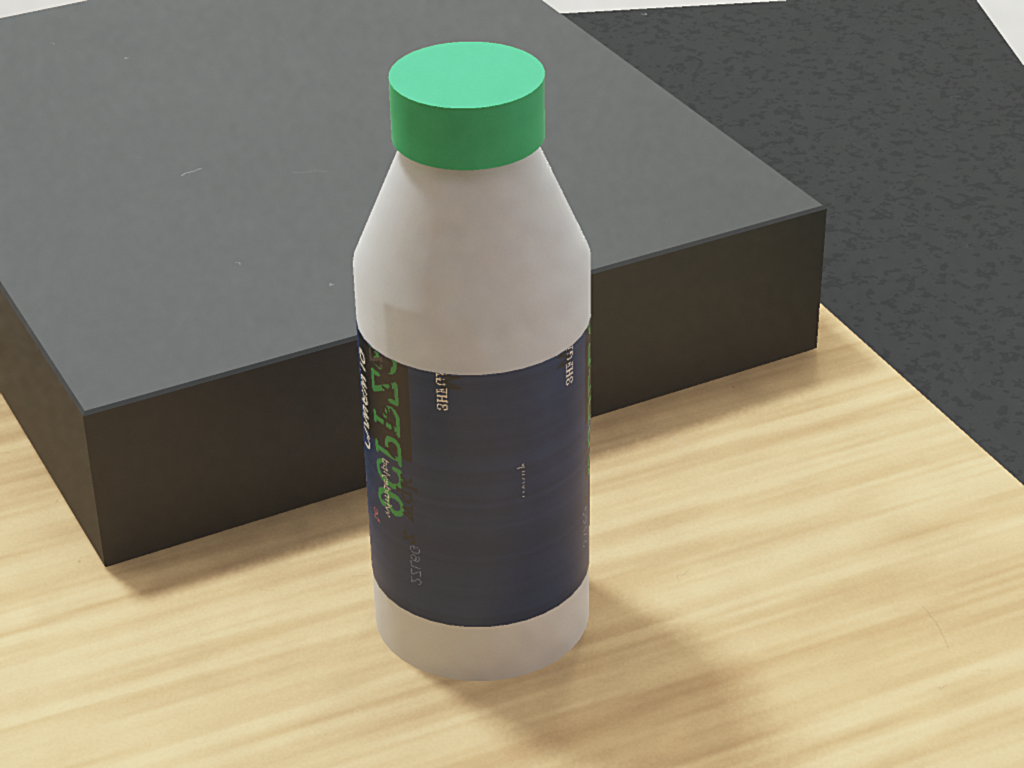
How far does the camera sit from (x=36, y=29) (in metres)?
0.66

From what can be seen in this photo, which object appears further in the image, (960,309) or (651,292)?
(960,309)

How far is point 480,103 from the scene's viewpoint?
0.41 meters

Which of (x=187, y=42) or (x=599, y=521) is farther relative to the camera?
(x=187, y=42)

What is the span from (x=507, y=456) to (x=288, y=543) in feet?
0.30

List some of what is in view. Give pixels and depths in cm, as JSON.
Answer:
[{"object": "bottle", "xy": [475, 374], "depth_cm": 43.0}]

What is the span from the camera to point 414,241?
423mm

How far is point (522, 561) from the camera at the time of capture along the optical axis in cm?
45.7

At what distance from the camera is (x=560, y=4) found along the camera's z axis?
2912mm

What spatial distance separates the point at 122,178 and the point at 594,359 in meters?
0.14

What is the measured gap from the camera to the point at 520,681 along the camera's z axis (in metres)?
0.47

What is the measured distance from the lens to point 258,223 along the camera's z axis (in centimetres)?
55.6

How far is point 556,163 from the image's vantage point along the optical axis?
22.88 inches

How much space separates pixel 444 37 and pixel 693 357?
146 mm

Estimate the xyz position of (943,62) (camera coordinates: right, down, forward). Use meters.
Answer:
(0.145, -0.108, 0.735)

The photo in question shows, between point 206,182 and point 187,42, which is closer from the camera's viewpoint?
point 206,182

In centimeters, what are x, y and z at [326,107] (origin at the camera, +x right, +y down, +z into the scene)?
(-5.2, -7.7, 61.2)

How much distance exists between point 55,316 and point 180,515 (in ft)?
0.19
